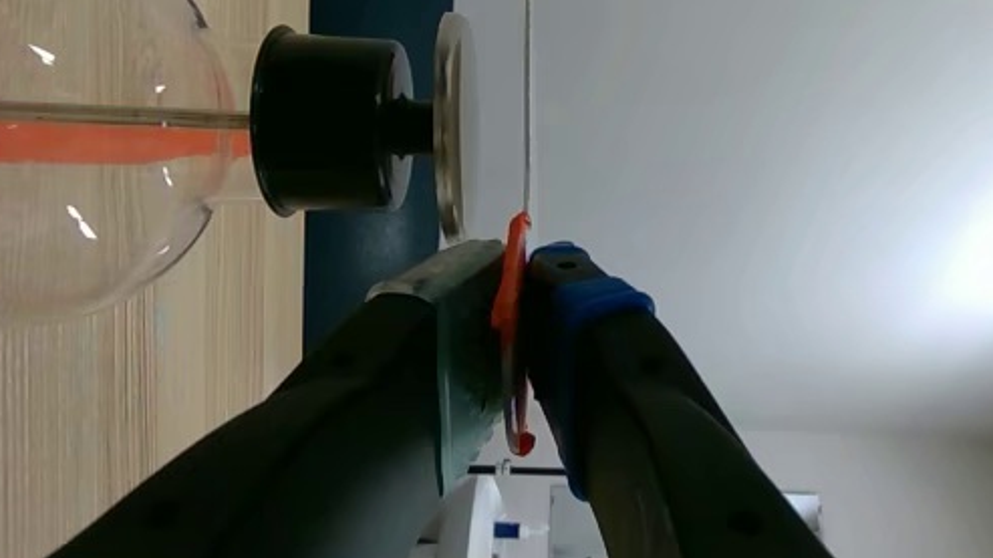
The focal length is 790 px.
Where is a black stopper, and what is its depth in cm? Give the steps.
Pixel: (337, 121)
Edges: (341, 39), (341, 208)
Size in pixels = 208 − 39 = 169 px
True size ≈ 3.3 cm
Depth = focal length × true size / size in pixels = 790 × 3.3 / 169 = 15.4 cm
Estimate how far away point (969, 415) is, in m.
2.42
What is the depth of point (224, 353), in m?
0.41
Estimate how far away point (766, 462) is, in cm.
256.9
